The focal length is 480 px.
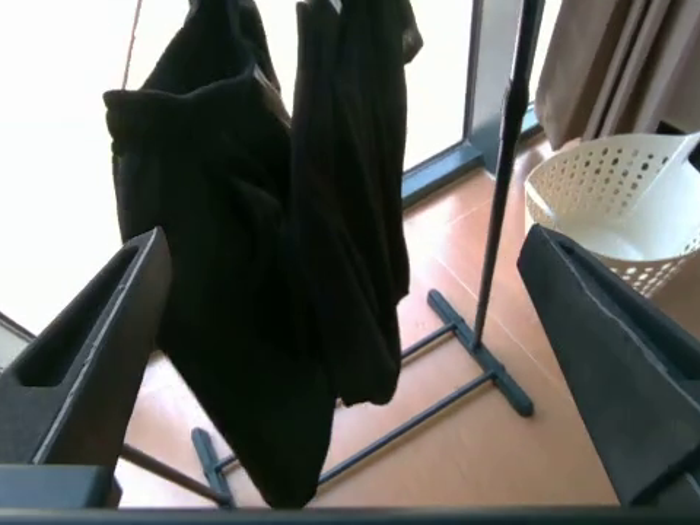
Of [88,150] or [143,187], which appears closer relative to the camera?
[143,187]

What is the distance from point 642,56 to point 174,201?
134.9 centimetres

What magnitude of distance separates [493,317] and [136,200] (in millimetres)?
1180

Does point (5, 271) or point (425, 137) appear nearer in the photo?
point (5, 271)

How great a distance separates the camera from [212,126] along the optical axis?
321 millimetres

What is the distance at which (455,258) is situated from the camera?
1.45m

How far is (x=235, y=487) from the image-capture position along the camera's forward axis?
1.17 metres

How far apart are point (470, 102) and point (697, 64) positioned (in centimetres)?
57.8

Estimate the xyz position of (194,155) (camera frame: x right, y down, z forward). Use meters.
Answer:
(-0.105, -0.073, 0.312)

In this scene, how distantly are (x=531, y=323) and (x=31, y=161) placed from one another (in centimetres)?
128.2

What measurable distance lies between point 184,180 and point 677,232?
4.135 feet

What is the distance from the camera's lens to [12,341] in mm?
1142

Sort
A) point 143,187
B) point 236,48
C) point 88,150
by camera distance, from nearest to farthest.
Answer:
point 143,187, point 236,48, point 88,150

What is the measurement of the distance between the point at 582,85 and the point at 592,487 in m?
1.02

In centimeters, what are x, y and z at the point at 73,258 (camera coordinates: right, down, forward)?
(-73.1, -1.0, 119.4)

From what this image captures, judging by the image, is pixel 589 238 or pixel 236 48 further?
pixel 589 238

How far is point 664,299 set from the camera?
1.28 metres

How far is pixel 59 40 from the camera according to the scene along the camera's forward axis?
0.84 metres

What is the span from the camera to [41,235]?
43.37 inches

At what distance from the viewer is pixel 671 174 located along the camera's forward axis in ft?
3.94

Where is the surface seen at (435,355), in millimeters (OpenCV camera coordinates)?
(225, 247, 1284)

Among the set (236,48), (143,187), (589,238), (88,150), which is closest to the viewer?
(143,187)

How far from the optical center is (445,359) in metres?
1.27
